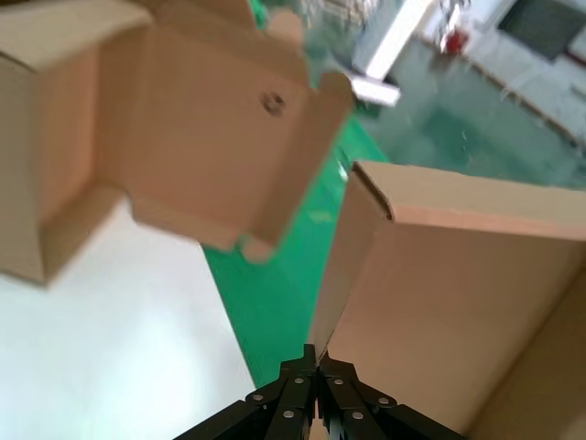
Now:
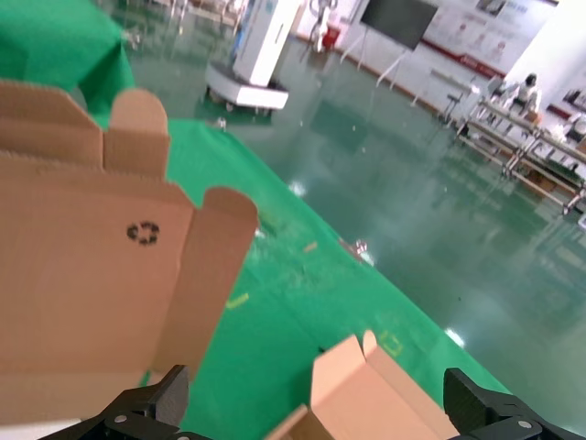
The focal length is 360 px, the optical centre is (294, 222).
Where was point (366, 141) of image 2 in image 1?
[476, 152]
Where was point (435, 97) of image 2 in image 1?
[568, 117]
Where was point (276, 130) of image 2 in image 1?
[383, 125]
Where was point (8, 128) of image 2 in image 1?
[210, 15]
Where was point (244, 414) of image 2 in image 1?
[309, 287]
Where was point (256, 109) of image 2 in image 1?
[366, 103]
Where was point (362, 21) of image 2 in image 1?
[499, 28]
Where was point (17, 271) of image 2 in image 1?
[190, 117]
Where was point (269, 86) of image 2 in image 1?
[384, 81]
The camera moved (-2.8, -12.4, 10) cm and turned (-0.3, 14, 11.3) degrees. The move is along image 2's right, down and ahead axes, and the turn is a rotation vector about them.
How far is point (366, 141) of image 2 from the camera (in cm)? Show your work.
Match in image 1: (476, 152)
Lens distortion: small
Without the rotation = (476, 152) rotated by (0.3, -14, -11.3) degrees = (361, 132)
Shift in y = 132 - 141 = -9 px, too small to triangulate
Estimated depth ≈ 379.5 cm
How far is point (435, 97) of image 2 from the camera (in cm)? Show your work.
Match in image 1: (568, 117)
Lens distortion: small
Without the rotation = (568, 117) rotated by (0.3, -14, -11.3) degrees = (428, 91)
Shift in x = 428 - 435 = -7 px, too small to triangulate
Estimated depth ≈ 563.2 cm
